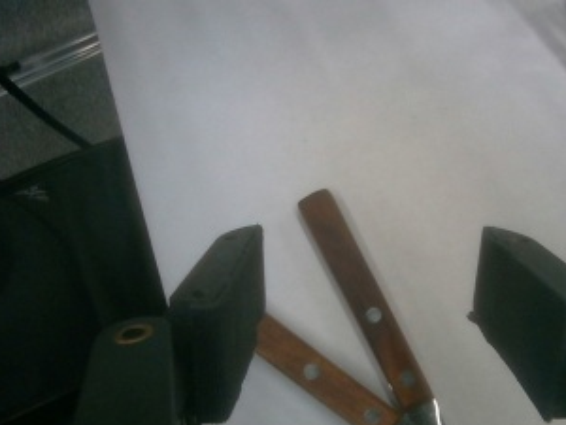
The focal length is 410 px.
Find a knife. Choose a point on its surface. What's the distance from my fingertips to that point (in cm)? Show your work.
Where the fingertips would meet: pixel (365, 250), depth: about 11.2 cm
Knife: pixel (321, 212), depth: about 18.2 cm
Forward = object depth - fingertip depth = 18.2 - 11.2 = 7.0 cm
Right of the fingertips: about -1.4 cm
Down from the fingertips: about -1.3 cm
Distance = sqrt(forward^2 + right^2 + down^2) = sqrt(7.0^2 + (-1.4)^2 + (-1.3)^2) = 7.3 cm
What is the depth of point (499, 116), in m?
0.201
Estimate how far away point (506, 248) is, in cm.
8.6
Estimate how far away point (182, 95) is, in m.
0.228
